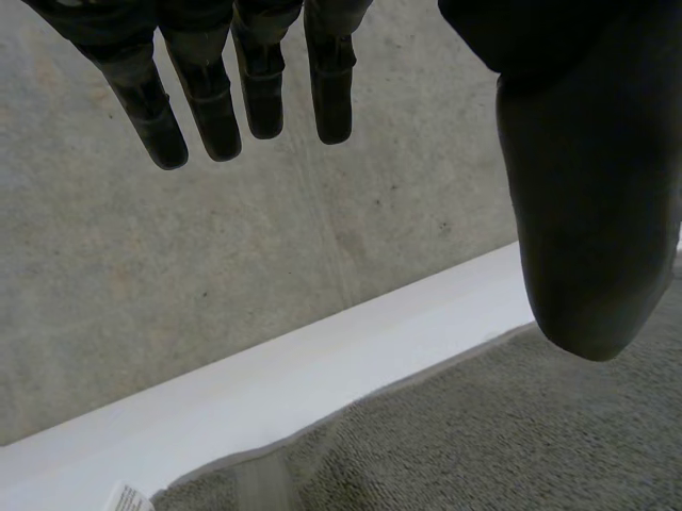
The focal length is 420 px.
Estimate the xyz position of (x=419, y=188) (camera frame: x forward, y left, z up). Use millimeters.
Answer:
(730, -135, 122)

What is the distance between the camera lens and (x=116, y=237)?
577 mm

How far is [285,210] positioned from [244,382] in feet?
0.894

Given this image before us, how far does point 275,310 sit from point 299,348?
0.351 feet

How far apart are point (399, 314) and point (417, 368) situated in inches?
7.05

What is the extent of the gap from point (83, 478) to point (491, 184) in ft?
2.414

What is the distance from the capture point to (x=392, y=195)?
714mm

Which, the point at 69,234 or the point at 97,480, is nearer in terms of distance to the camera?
the point at 97,480

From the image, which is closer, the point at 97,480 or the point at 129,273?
the point at 97,480

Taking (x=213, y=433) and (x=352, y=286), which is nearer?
(x=213, y=433)

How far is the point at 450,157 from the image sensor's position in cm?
74.8

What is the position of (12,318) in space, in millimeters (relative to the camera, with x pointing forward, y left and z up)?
(541, 431, -78)

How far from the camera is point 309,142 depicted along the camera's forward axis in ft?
2.174

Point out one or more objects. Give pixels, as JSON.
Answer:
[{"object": "small white label", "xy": [127, 498]}]

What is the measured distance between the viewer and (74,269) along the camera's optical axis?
1.844 feet

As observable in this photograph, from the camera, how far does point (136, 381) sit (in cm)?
59.2

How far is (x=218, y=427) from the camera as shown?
40.2cm

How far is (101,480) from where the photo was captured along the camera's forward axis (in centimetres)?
36.1
